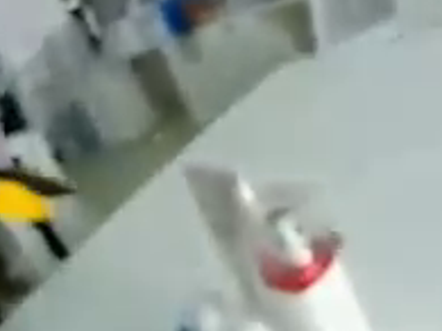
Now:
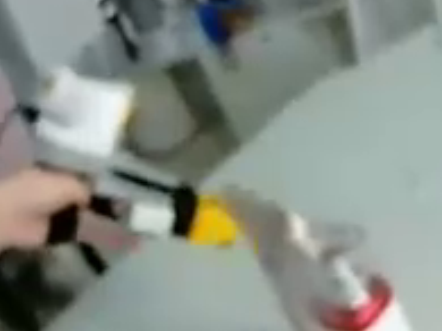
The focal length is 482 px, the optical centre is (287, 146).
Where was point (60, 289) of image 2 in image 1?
[22, 278]
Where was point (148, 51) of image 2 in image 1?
[110, 42]
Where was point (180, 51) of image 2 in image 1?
[142, 42]
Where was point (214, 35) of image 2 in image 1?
[177, 26]
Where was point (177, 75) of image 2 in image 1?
[139, 66]
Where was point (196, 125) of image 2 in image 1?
[157, 115]
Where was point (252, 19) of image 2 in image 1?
[215, 10]
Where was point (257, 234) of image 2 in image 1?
[208, 206]
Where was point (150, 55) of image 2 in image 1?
[113, 46]
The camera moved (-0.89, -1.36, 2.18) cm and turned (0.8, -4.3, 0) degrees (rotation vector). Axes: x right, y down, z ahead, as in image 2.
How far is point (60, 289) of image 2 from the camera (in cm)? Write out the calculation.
Same point in image 1: (22, 278)
Lens distortion: too large to triangulate
Depth ~ 189.0 cm
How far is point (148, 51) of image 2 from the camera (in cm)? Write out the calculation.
Same point in image 1: (110, 42)
Lens distortion: too large to triangulate
Depth ~ 350.2 cm
